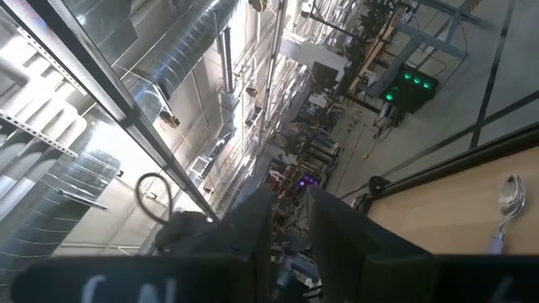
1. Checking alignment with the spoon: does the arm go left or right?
right
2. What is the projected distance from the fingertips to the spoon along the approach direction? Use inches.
7.6
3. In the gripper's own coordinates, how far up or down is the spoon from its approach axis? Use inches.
down 4.6
